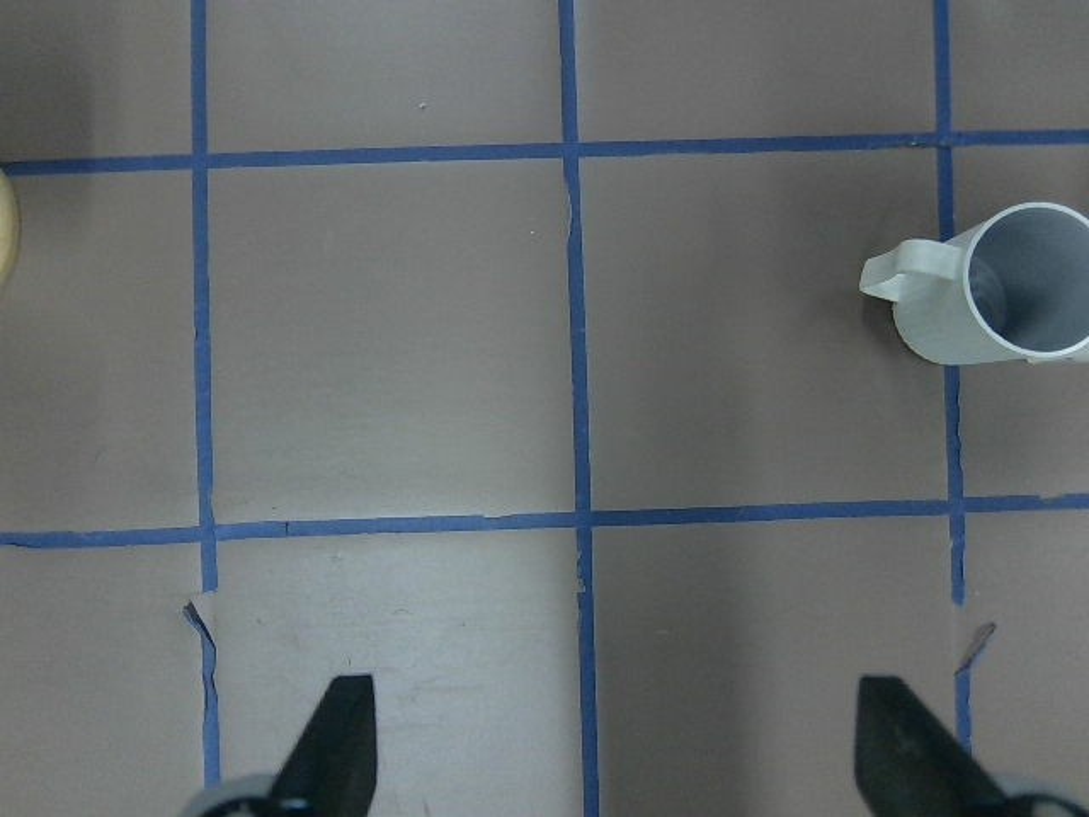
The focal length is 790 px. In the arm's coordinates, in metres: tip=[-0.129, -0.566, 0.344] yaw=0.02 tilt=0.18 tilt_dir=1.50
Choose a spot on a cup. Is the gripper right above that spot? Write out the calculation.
Cup: pixel (1020, 297)
Going straight down, the gripper lands at: (565, 537)
Offset right in the picture ≈ 0.283 m
Offset up in the picture ≈ 0.144 m
Picture right, in the arm's axes = (cos(yaw), sin(yaw)) = (cos(0.02), sin(0.02)) = (1.000, 0.020)
Picture up, in the arm's axes = (-sin(yaw), cos(yaw)) = (-0.020, 1.000)
Move = offset right × picture right + offset up × picture up = 0.283 × (1.000, 0.020) + 0.144 × (-0.020, 1.000) = (0.280, 0.150) m
New position = tip + move = (-0.129, -0.566) + (0.280, 0.150) = (0.151, -0.416) m
Length of the move = √(0.280² + 0.150²) = 0.318 m
Lined up (within 0.02 m)? 0.318 ≥ 0.02, so no
